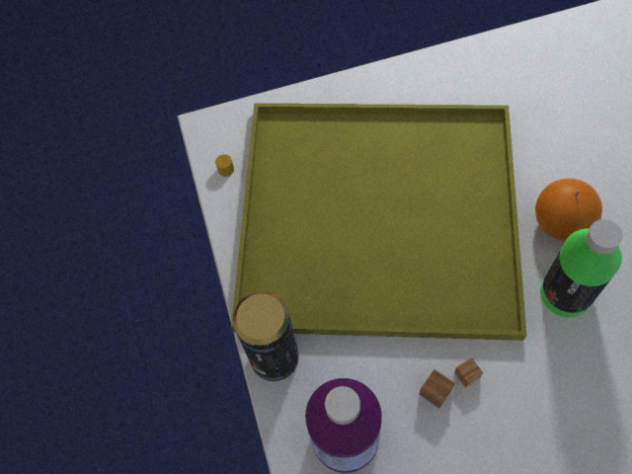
Which one's further back, the cap at pixel (224, 165) or the point at (268, 305)?

cap at pixel (224, 165)

nearer the camera? the block at pixel (436, 388) or the bottle at pixel (344, 425)

bottle

What's the depth of the can at pixel (267, 335) in this frame in cm?

68.5

What's the as-the-crow-flies distance from the block at pixel (436, 388) to the can at pixel (267, 335) in cm?

19.8

Depth reading at the point at (398, 126) in cm?

93.5

